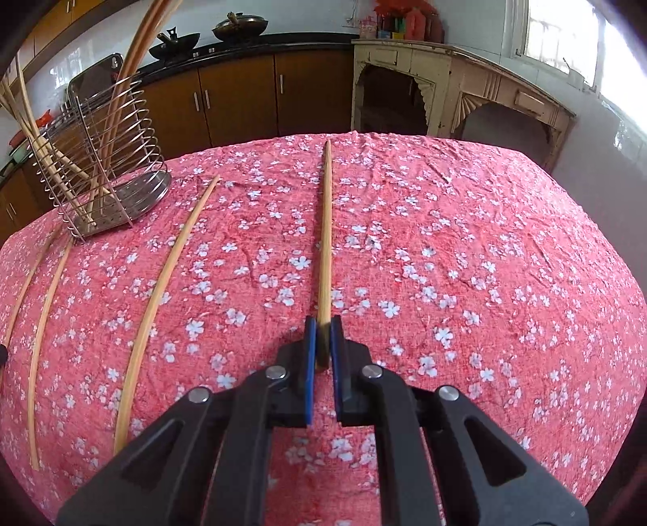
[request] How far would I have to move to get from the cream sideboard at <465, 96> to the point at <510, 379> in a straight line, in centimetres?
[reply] approx 68.7 cm
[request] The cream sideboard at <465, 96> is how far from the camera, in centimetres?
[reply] Its depth is about 47.0 cm.
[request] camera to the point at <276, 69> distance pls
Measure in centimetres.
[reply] 91.9 cm.
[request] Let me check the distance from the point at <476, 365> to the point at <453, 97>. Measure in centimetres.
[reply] About 65.5 cm apart.
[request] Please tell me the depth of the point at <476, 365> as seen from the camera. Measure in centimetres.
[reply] Estimated at 11.3 cm.
